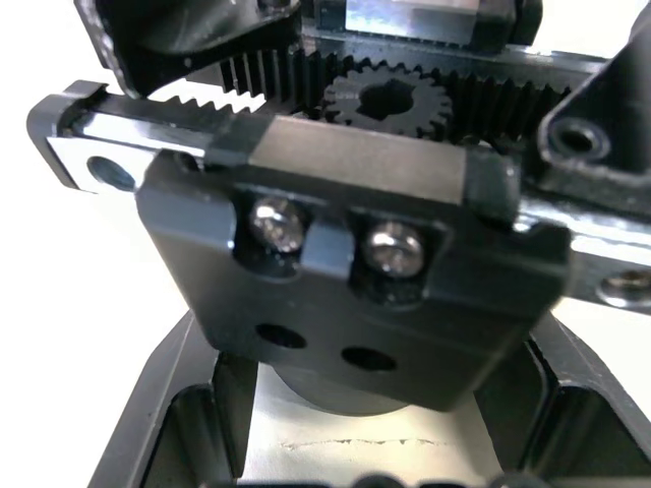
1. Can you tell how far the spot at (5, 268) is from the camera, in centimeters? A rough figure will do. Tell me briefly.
11 centimetres from the camera.
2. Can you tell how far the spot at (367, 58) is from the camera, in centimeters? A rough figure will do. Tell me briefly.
6 centimetres from the camera.
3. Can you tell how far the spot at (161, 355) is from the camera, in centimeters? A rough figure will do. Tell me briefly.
7 centimetres from the camera.
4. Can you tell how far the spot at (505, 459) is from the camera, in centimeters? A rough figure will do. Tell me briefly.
7 centimetres from the camera.
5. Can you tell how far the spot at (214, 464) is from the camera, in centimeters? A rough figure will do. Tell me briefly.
7 centimetres from the camera.
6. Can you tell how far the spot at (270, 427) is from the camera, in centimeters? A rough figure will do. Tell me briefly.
9 centimetres from the camera.
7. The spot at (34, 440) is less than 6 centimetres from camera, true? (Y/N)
N
